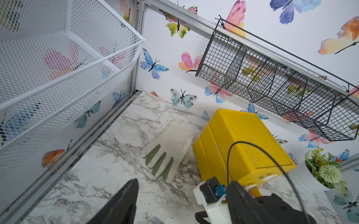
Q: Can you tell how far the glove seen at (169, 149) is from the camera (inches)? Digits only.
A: 19.6
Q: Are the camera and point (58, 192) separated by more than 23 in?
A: Nope.
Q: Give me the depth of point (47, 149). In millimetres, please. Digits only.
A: 364
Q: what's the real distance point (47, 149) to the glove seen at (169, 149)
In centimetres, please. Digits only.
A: 36.7
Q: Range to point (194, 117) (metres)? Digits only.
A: 0.700
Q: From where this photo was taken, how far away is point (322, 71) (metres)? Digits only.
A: 0.462
